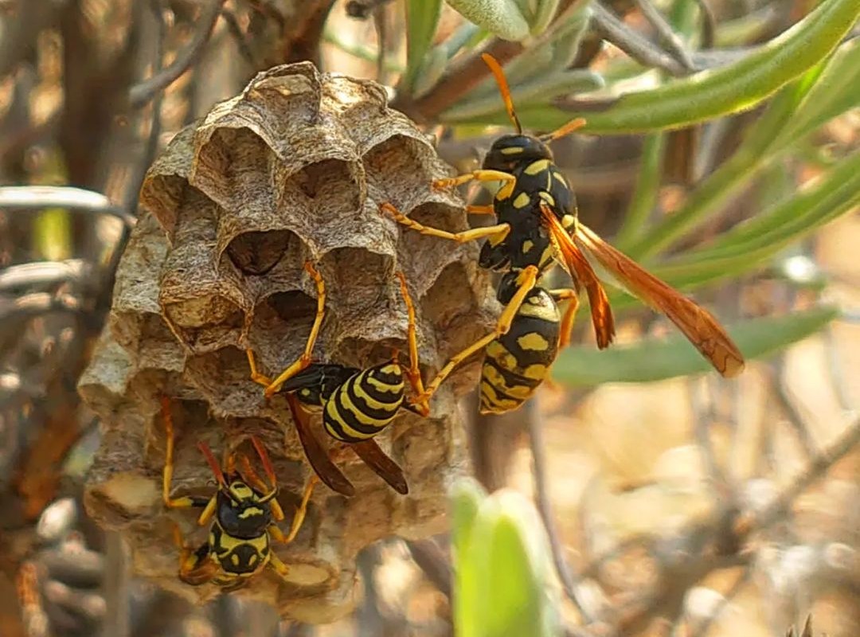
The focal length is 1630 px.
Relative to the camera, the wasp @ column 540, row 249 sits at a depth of 3.6 in.
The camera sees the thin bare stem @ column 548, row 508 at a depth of 4.4 in.
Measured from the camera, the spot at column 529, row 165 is 3.5 in away.
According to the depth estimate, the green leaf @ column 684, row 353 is 3.9 in from the camera.
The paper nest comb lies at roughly 3.3 in from the camera.
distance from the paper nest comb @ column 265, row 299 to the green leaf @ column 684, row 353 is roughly 1.1 in
